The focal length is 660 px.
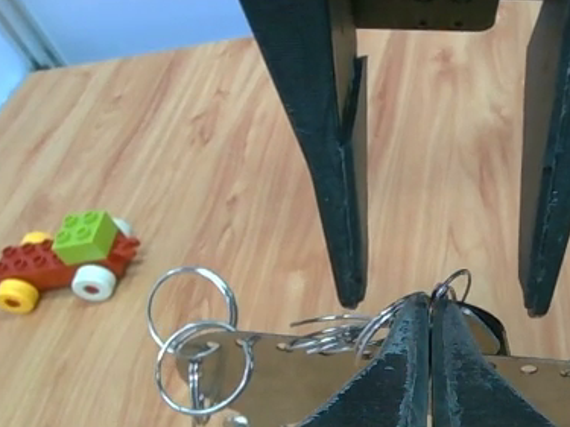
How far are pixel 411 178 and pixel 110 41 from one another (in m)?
0.528

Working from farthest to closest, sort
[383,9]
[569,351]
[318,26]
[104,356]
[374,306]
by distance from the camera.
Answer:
[104,356], [374,306], [569,351], [383,9], [318,26]

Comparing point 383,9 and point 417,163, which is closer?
point 383,9

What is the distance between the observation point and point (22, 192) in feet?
2.212

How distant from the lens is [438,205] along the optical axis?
0.463 meters

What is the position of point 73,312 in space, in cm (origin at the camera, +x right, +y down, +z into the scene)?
(-15.0, 7.3, 52.7)

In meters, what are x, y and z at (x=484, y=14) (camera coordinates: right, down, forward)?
(0.053, -0.053, 0.170)

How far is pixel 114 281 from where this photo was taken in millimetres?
520

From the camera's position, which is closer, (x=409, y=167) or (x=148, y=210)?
(x=409, y=167)

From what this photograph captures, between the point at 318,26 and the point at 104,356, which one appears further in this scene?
the point at 104,356

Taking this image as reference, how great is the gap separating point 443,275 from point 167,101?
390mm

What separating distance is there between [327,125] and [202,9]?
0.726m

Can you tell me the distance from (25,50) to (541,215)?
2.816ft

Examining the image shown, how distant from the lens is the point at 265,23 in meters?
0.127

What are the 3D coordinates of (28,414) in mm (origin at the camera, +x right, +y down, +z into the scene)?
(-163, 132, 471)

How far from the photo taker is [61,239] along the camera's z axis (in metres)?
0.510

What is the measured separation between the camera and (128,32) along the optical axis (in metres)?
0.870

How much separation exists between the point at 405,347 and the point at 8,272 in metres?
0.485

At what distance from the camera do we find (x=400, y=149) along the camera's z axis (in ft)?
1.717

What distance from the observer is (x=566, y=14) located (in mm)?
120

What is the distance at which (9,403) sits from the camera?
19.04 inches

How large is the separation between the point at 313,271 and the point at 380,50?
273 millimetres

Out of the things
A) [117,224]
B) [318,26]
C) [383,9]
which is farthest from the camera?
[117,224]
